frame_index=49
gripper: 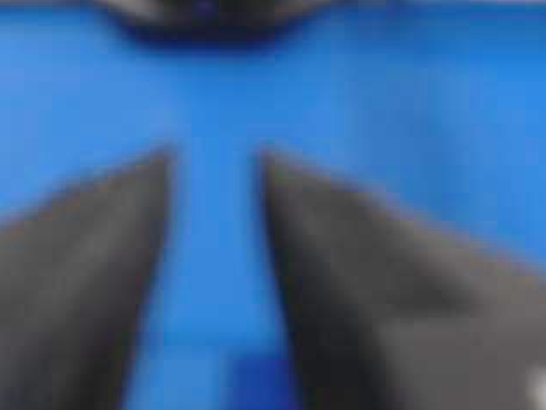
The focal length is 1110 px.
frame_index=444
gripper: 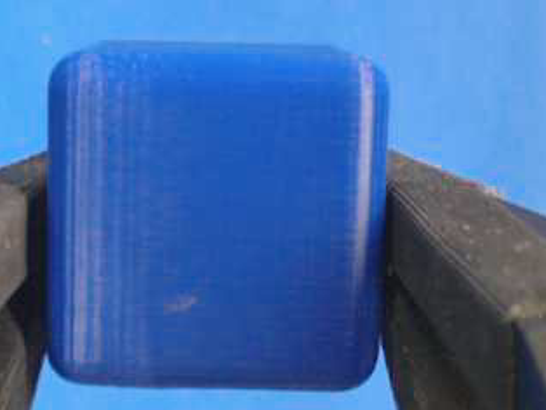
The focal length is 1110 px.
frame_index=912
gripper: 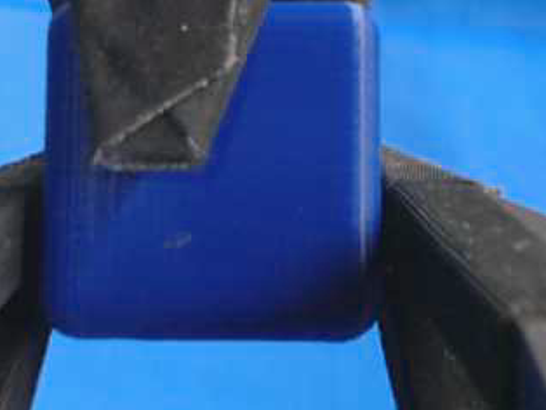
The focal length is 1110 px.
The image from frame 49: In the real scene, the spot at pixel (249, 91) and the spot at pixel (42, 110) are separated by 5.3 in, point to point.
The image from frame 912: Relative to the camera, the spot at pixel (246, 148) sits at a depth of 5.0 in.
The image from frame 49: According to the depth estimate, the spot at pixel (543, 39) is 30.6 in from the camera.
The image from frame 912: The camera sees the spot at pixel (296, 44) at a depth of 5.0 in.
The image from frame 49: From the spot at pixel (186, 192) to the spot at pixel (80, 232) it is 0.9 in.
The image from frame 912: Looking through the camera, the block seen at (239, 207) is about 5.0 in away.
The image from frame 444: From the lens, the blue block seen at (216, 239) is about 5.1 in away.
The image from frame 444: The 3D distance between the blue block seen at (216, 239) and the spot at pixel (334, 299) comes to 0.6 in.
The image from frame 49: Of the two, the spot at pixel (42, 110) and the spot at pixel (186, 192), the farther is the spot at pixel (42, 110).
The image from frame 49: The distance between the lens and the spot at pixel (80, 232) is 4.6 in.
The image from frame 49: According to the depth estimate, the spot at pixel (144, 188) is 5.5 in from the camera.
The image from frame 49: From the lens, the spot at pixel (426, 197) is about 25.1 in away.
